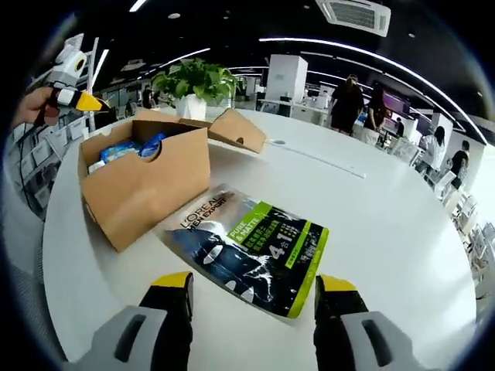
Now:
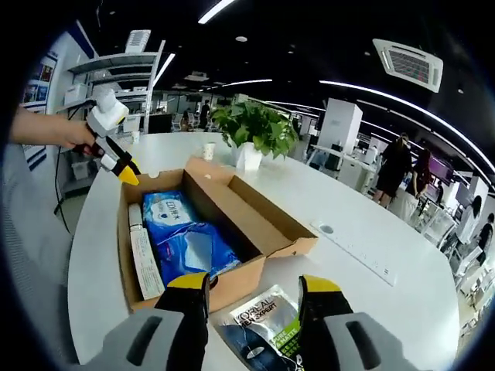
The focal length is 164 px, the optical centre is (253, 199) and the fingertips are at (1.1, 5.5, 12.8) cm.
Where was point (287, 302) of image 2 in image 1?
[240, 197]
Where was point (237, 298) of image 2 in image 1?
[182, 203]
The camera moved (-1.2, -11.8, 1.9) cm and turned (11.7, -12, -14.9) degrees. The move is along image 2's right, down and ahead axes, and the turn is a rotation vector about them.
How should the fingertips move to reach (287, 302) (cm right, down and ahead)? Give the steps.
In image 1: (240, 197)
Lens distortion: too large to triangulate
Depth by eye ≈ 21.2 cm
Right of the camera ≈ 5.1 cm
Down from the camera ≈ 16.0 cm
Offset = (right, down, depth) - fingertips = (5.1, 16.0, 21.2) - (1.1, 5.5, 12.8) = (4.0, 10.5, 8.4) cm
Would the fingertips close on that exact spot? no
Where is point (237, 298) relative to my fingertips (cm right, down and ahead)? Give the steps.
In image 1: (182, 203)
Lens distortion: too large to triangulate
Depth by eye ≈ 19.7 cm
Right of the camera ≈ -2.3 cm
Down from the camera ≈ 13.9 cm
Offset = (right, down, depth) - fingertips = (-2.3, 13.9, 19.7) - (1.1, 5.5, 12.8) = (-3.4, 8.4, 6.9) cm
Would the fingertips close on that exact spot? no
